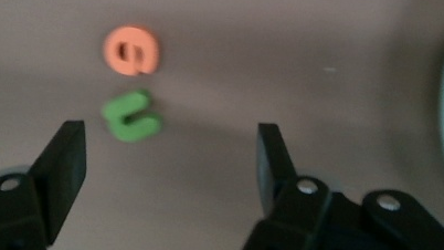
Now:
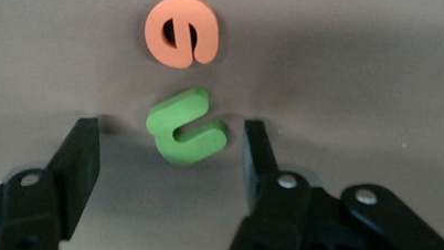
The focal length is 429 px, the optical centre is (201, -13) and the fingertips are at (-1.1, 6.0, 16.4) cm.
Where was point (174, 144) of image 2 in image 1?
[123, 127]
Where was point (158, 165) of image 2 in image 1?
[110, 140]
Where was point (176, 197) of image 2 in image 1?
[122, 164]
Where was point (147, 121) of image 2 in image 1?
[104, 110]
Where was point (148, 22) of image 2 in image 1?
[108, 43]
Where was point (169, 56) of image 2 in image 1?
[122, 67]
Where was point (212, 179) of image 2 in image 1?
[149, 151]
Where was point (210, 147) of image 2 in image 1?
[148, 130]
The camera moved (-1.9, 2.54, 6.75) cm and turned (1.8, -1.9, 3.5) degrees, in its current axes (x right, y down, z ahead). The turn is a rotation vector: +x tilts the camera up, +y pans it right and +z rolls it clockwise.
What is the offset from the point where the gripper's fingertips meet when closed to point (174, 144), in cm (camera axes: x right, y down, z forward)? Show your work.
Match in image 1: (123, 127)
Lens distortion: small
With the camera's turn undone = (123, 127) rotated by (-1.8, 1.9, -3.5) degrees = (146, 145)
Parallax in x = 146 - 174 = -28 px
Pixels from centre = 146 - 201 = -55 px
Depth = (focal length * move right - pixels from centre * move ahead) / parallax = (429 * (-1.9) - (-55) * 6.75) / (-28) = (-815.1 - (-371.25)) / (-28) = -443.85 / (-28) = 15.9 cm
Right of the camera = (x - centre x) * depth / focal length = (174 - 201) * 15.9 / 429 = -1.0 cm
Down from the camera = (y - centre y) * depth / focal length = (144 - (-13)) * 15.9 / 429 = 5.8 cm
From the fingertips = (right, down, depth) - fingertips = (-1.0, 5.8, 15.9) - (-1.1, 6.0, 16.4) = (0.1, -0.2, -0.5) cm
Between the fingers? yes
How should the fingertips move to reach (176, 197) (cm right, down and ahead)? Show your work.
Match in image 1: (122, 164)
Lens distortion: small
With the camera's turn undone = (122, 164) rotated by (-1.8, 1.9, -3.5) degrees = (147, 183)
Parallax in x = 147 - 176 = -29 px
Pixels from centre = 147 - 201 = -54 px
Depth = (focal length * move right - pixels from centre * move ahead) / parallax = (429 * (-1.9) - (-54) * 6.75) / (-29) = (-815.1 - (-364.5)) / (-29) = -450.6 / (-29) = 15.5 cm
Right of the camera = (x - centre x) * depth / focal length = (176 - 201) * 15.5 / 429 = -0.9 cm
Down from the camera = (y - centre y) * depth / focal length = (197 - (-13)) * 15.5 / 429 = 7.6 cm
From the fingertips = (right, down, depth) - fingertips = (-0.9, 7.6, 15.5) - (-1.1, 6.0, 16.4) = (0.2, 1.6, -0.9) cm
Between the fingers? maybe
